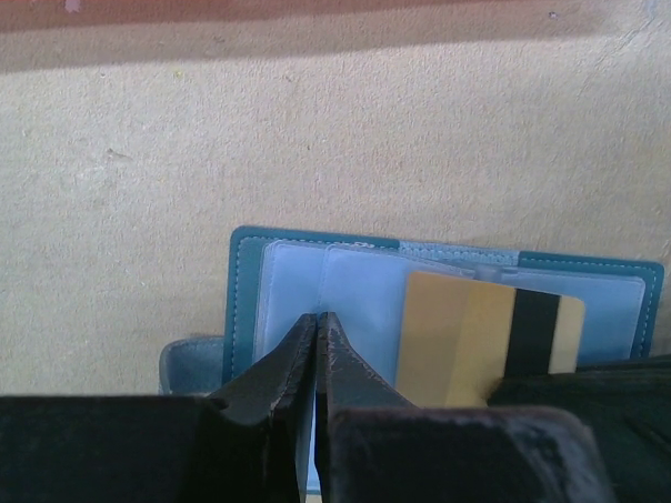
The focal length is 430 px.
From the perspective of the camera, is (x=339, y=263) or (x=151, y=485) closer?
(x=151, y=485)

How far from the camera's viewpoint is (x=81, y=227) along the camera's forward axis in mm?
146

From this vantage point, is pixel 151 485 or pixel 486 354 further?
pixel 486 354

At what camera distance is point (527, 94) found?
14.5cm

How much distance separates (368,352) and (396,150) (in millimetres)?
71

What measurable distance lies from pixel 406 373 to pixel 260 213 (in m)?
0.076

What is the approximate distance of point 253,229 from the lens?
0.149 meters

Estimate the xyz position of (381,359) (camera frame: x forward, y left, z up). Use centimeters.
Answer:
(15.5, -1.7, -3.9)

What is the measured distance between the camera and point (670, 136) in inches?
5.91

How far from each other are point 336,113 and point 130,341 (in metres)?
0.108

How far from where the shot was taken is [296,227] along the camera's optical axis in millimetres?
150

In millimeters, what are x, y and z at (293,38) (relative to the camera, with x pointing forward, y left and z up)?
(138, 13, 68)

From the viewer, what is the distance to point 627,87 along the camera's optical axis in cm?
14.6

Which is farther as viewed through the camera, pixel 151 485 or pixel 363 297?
pixel 363 297

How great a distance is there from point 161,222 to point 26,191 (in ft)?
0.147

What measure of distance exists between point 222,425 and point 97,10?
14.5 cm

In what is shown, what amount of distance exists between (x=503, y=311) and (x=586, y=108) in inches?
2.99

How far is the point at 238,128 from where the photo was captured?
142 mm

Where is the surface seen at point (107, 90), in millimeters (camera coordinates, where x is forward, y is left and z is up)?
(138, 73, 52)

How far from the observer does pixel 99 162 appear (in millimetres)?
142

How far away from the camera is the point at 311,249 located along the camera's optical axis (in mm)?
150
